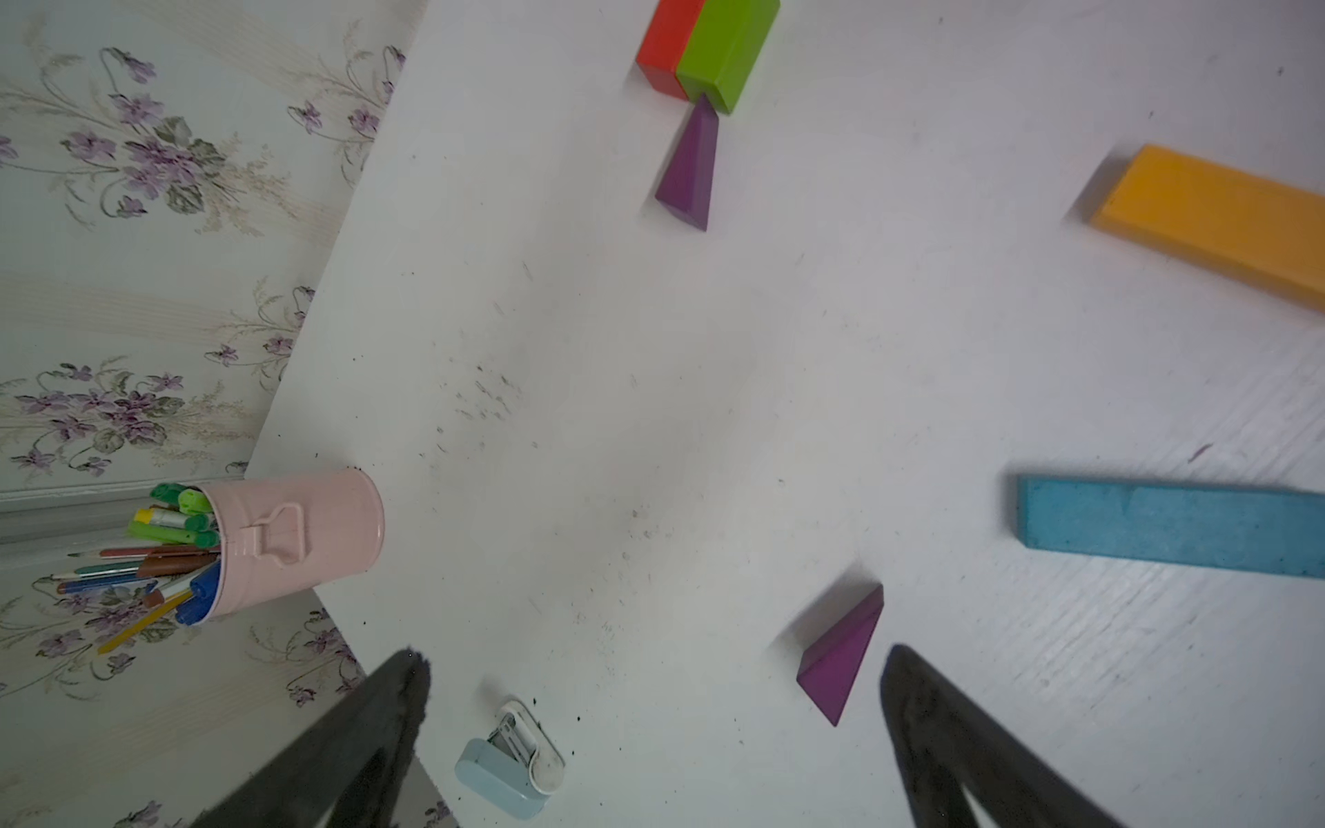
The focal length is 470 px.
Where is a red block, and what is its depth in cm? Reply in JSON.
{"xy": [660, 58], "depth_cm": 26.8}
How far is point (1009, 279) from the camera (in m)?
0.22
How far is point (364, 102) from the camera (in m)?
0.43
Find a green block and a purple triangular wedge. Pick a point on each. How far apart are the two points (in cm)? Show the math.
Green block: at (715, 50), depth ≈ 25.3 cm
Purple triangular wedge: at (687, 179), depth ≈ 26.6 cm
Difference across the image ≈ 6.1 cm
Depth difference = 26.6 - 25.3 = 1.3 cm
Distance = √(difference across the image² + depth difference²) = √(6.1² + 1.3²) = 6.2 cm
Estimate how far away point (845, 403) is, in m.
0.25
